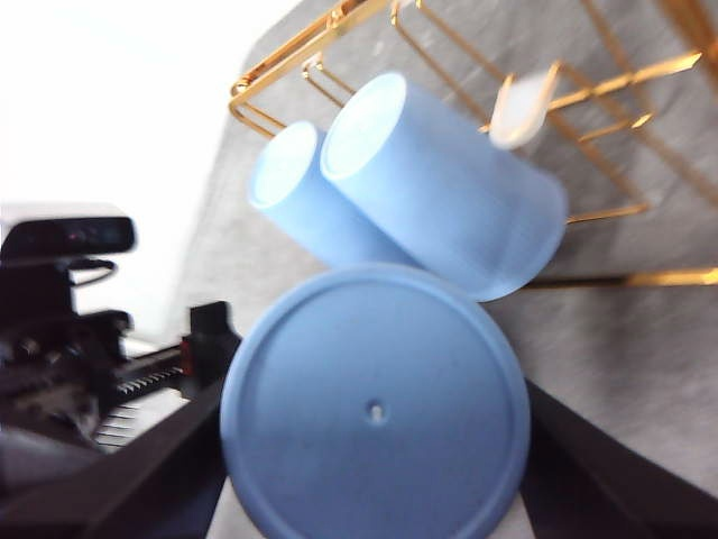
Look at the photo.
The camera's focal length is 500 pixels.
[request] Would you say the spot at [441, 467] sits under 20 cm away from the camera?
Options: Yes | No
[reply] Yes
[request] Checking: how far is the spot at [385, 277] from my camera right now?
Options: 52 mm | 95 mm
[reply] 95 mm
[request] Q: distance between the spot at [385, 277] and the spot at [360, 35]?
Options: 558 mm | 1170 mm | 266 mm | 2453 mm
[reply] 558 mm
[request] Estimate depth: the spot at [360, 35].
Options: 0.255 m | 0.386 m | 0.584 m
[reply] 0.584 m
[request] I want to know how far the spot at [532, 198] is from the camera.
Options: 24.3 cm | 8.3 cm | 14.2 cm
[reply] 24.3 cm
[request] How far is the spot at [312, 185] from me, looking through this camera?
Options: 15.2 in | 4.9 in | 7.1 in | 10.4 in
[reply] 10.4 in
